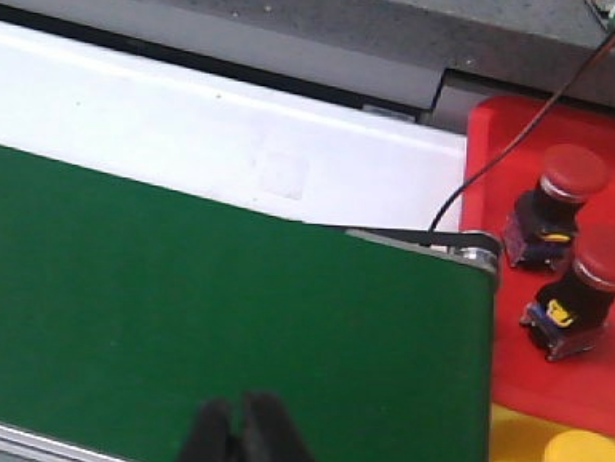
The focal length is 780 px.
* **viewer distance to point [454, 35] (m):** 0.518
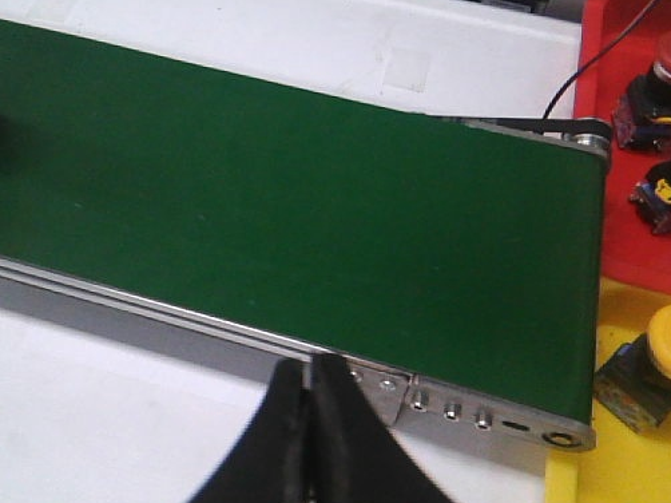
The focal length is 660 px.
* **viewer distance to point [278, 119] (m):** 0.362
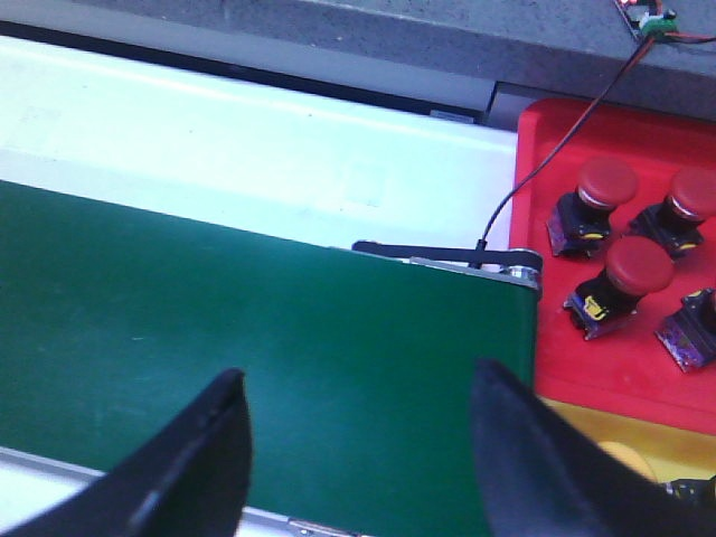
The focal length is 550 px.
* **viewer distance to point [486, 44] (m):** 0.405
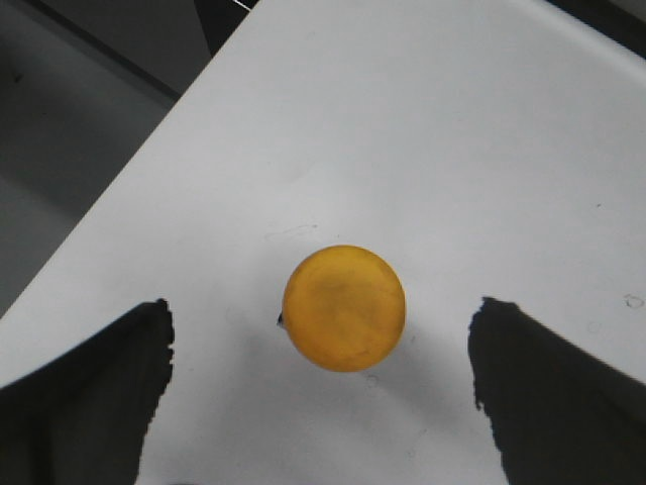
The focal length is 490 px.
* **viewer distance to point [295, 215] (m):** 0.234
